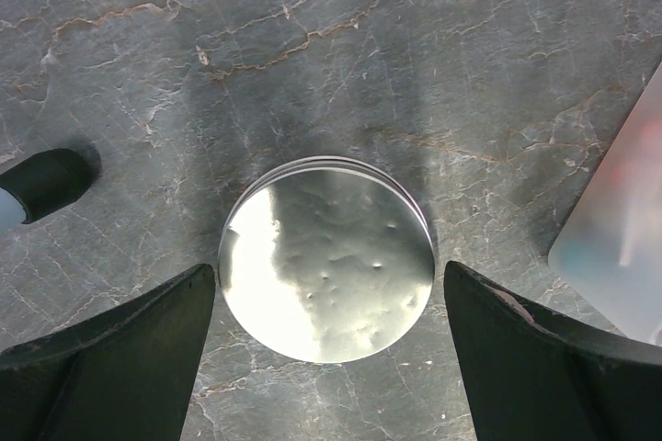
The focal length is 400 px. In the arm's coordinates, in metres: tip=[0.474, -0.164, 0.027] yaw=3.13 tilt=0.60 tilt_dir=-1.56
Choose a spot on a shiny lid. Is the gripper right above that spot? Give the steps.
Shiny lid: at (326, 248)
Going straight down, the gripper lands at: (327, 269)
Gap right in the image ≈ 0.000 m
Gap up in the image ≈ 0.009 m
Image right, in the arm's axes = (cos(yaw), sin(yaw)) = (cos(3.13), sin(3.13)) = (-1.000, 0.012)
Image up, in the arm's axes = (-sin(yaw), cos(yaw)) = (-0.012, -1.000)
Move = gap right * image right + gap up * image up = 0.000 * (-1.000, 0.012) + 0.009 * (-0.012, -1.000) = (0.000, -0.009) m
Goal = tip + move = (0.474, -0.164) + (0.000, -0.009) = (0.474, -0.173) m
Distance to move = sqrt(0.000^2 + (-0.009)^2) = 0.009 m
Lined up (within 0.02 m)? 0.009 < 0.02, so yes
